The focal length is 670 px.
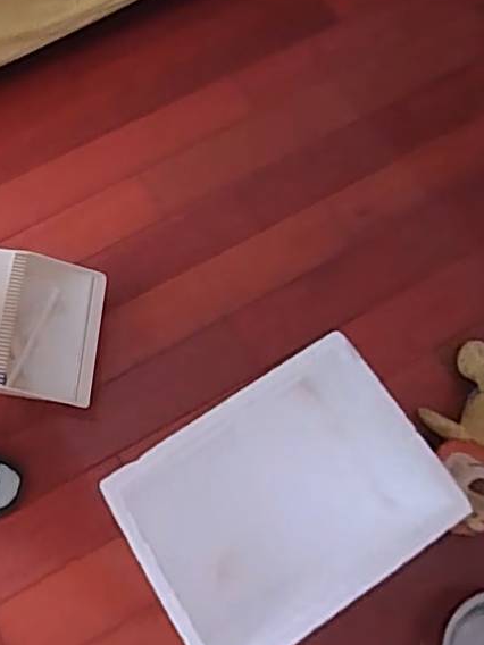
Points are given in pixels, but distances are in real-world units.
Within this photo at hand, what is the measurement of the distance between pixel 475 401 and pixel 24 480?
0.805 meters

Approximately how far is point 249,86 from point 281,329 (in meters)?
0.608

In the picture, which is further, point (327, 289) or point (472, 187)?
point (472, 187)

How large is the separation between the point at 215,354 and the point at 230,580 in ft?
1.250

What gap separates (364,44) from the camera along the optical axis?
1.594m

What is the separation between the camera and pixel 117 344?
1.313m

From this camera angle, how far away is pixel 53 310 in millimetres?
1195

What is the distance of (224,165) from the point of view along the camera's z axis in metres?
1.473

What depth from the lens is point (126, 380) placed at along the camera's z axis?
1.301 meters

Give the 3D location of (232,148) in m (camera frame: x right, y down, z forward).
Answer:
(-0.023, -0.393, 1.488)

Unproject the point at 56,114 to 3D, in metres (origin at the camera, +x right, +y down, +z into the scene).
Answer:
(-0.404, -0.455, 1.385)

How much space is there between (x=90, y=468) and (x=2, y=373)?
0.239m

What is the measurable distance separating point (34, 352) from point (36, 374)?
39 millimetres

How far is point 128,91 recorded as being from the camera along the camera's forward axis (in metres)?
1.481

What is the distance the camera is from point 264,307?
1.352 meters

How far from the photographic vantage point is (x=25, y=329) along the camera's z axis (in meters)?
1.189

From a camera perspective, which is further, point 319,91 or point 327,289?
point 319,91

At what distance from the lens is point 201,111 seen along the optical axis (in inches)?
59.15

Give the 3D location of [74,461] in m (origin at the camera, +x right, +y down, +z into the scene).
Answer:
(-0.309, 0.250, 1.240)

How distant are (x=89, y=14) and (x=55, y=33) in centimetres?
8.4
